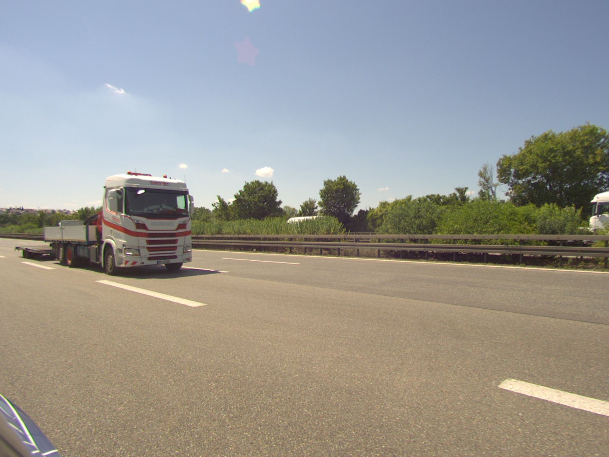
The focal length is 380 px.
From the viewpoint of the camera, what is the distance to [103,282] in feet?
39.8

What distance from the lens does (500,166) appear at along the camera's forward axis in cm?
3676

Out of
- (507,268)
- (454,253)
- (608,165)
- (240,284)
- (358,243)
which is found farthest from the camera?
(608,165)

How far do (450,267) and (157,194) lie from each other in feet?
39.2

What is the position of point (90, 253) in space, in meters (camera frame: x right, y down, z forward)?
(-8.11, 0.92, 15.03)

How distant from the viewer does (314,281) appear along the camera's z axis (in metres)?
11.3

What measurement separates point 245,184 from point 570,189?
47.0m

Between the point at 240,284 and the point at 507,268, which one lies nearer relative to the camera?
the point at 240,284

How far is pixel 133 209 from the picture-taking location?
56.5 ft

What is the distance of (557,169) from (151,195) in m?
34.7

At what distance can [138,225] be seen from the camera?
601 inches

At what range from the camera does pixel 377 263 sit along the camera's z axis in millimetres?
16488

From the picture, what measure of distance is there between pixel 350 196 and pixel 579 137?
24587mm

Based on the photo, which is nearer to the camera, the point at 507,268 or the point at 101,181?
the point at 507,268

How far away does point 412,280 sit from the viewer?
10812 mm

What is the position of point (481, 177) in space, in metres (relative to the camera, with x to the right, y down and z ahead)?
(18.25, -5.05, 38.73)

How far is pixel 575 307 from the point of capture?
6.79m

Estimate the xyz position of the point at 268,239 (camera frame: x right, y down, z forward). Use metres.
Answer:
(-2.37, 0.71, 25.92)

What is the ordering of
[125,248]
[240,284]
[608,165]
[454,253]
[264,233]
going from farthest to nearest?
[608,165] → [264,233] → [454,253] → [125,248] → [240,284]

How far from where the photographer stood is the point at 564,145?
31.7 m

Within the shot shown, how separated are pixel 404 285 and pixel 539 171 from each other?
29.1 m

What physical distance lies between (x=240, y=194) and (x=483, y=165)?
124 feet

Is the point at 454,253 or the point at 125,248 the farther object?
the point at 454,253
